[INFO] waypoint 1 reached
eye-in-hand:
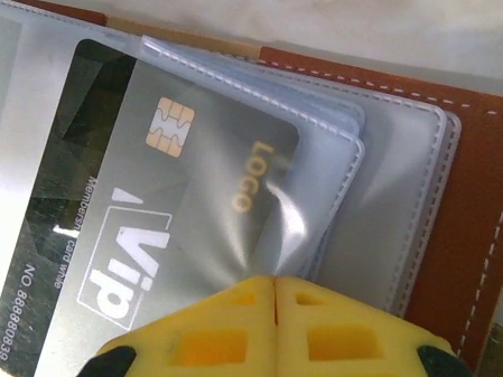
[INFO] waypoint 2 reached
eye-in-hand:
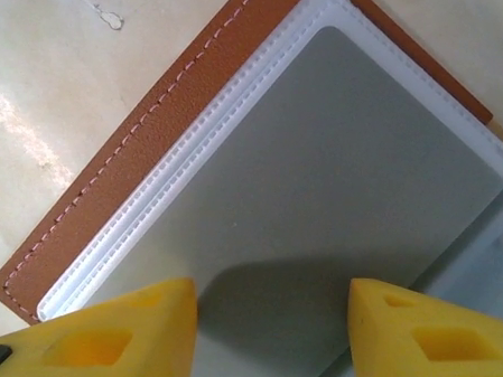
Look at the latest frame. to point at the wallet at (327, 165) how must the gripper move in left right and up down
Right by 0.4 in; up by 1.0 in.

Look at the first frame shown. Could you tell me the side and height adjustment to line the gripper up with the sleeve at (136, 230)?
Left by 1.2 in; up by 0.4 in.

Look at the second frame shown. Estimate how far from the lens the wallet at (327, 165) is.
3.7 in.

